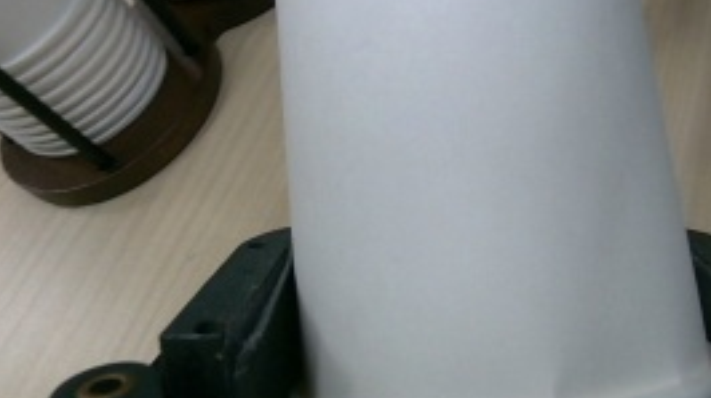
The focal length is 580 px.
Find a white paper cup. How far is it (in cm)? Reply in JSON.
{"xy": [503, 319], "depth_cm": 6.2}
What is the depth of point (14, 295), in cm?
22.8
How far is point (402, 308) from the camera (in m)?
0.065
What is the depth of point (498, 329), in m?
0.062
